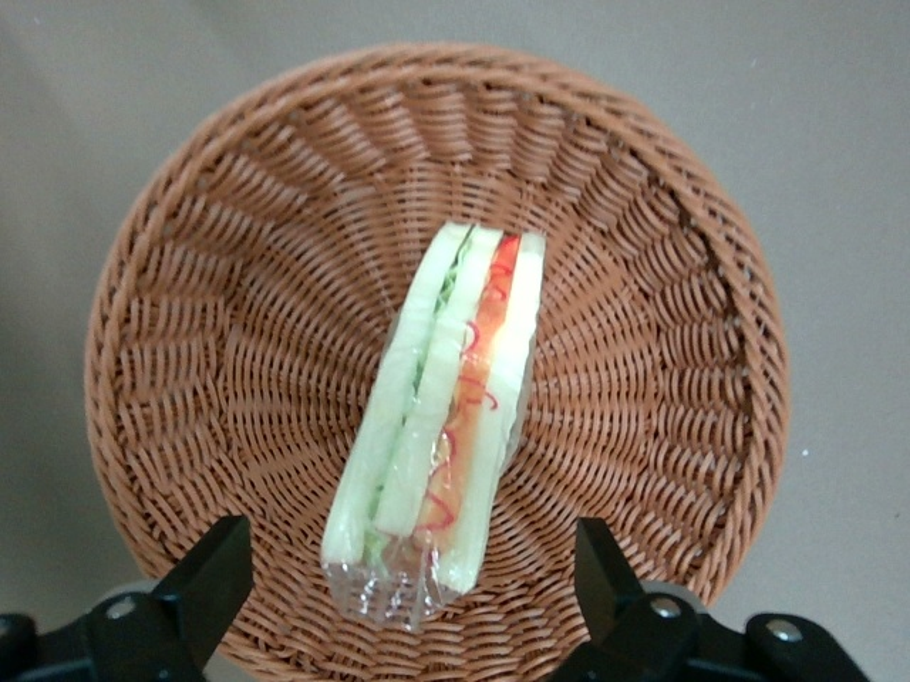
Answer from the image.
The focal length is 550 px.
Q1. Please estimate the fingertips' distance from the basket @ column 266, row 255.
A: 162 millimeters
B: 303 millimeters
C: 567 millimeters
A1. A

